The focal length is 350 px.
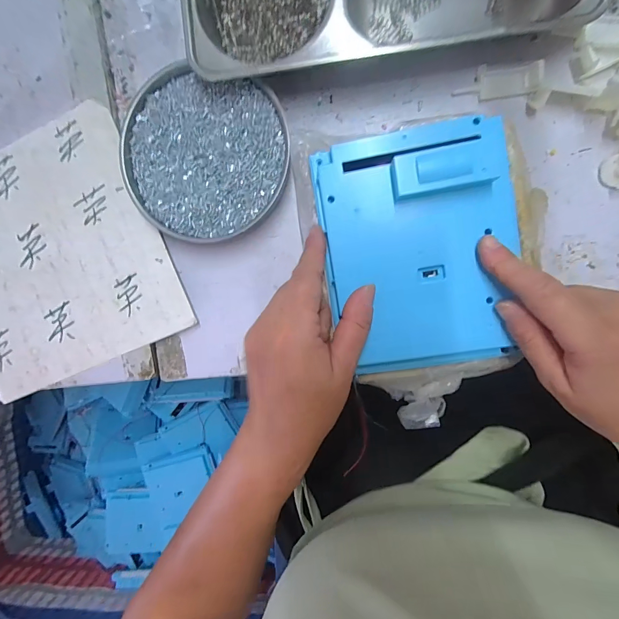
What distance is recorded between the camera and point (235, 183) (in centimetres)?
28.3

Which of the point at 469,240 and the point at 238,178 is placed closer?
the point at 469,240

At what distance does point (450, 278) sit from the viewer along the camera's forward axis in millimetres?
233

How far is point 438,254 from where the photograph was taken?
23.1cm

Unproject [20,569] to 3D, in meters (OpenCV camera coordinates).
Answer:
(-0.737, 0.664, 0.886)

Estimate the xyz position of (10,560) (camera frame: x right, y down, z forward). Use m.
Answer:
(-0.769, 0.645, 0.893)

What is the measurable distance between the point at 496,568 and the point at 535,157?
0.282 m

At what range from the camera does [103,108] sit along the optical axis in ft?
0.971

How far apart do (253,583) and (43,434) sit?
3.299 feet

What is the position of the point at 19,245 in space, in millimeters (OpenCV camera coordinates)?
(-267, -59, 320)

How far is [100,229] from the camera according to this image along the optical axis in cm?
30.8

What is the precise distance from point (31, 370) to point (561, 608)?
429mm

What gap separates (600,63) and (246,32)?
10.23 inches

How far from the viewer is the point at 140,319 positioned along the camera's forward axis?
31.2 cm

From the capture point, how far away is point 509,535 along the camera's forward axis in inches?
8.00

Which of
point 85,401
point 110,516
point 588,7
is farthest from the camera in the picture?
point 85,401

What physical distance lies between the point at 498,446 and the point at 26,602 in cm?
109.7

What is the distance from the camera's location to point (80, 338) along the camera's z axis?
0.322 m

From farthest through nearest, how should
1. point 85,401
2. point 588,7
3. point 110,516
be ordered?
point 85,401 > point 110,516 > point 588,7

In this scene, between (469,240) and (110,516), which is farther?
(110,516)

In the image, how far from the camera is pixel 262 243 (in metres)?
0.299

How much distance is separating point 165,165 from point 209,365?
0.175 metres

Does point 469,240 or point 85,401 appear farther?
point 85,401
